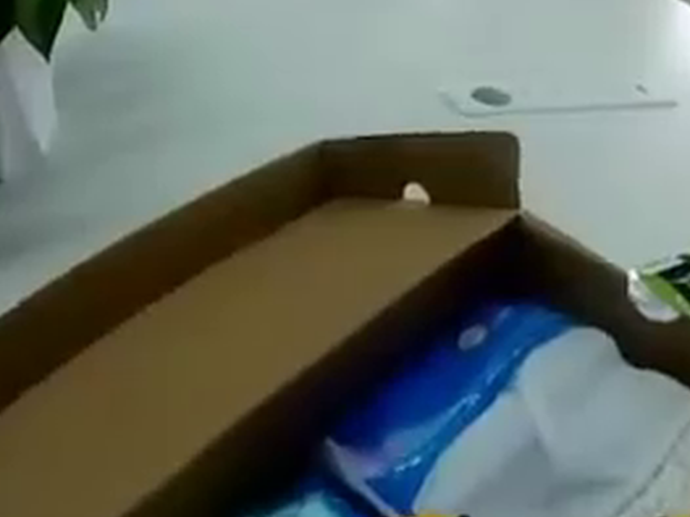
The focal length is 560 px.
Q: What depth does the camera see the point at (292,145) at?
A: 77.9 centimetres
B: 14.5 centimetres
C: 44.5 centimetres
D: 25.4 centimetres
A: C: 44.5 centimetres
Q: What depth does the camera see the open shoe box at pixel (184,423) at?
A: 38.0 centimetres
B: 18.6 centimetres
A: B: 18.6 centimetres
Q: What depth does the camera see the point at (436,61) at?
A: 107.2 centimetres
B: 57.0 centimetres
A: B: 57.0 centimetres
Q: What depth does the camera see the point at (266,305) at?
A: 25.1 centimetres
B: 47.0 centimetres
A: A: 25.1 centimetres
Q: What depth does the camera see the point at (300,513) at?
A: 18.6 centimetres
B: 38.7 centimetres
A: A: 18.6 centimetres
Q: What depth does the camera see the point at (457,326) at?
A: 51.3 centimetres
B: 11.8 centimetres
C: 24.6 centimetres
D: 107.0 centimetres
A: C: 24.6 centimetres
